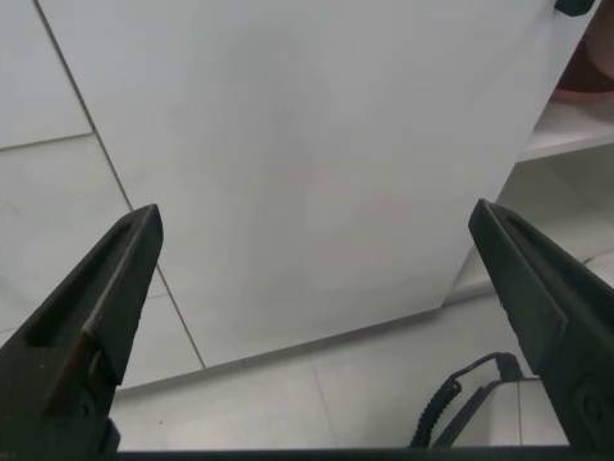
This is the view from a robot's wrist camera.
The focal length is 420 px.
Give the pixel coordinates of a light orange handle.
no light orange handle visible

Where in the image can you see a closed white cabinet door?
x=302, y=167

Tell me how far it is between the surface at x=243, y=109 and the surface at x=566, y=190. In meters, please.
0.790 m

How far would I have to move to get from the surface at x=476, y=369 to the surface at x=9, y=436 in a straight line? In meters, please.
0.815 m

